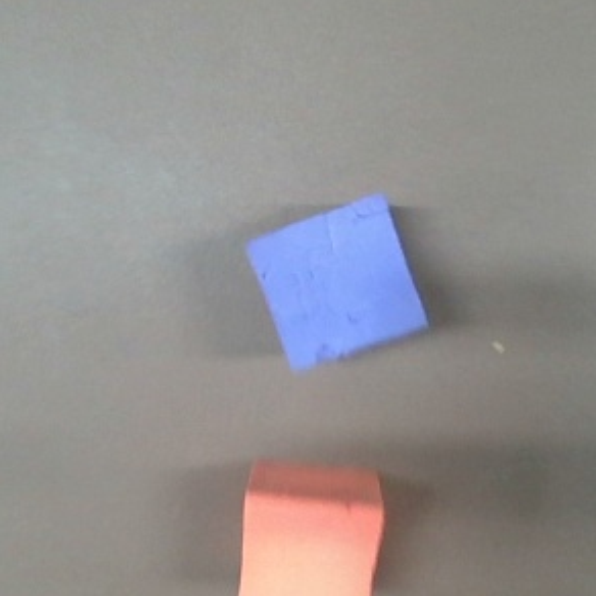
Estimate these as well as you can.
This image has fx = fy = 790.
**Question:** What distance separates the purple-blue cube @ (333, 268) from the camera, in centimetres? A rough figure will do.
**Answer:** ~33 cm.

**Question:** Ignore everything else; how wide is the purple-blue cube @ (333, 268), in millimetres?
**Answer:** ~60 mm.

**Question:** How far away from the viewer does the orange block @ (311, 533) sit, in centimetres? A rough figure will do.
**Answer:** ~36 cm.

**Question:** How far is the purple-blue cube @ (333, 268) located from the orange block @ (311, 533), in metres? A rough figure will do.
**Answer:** ~0.12 m.

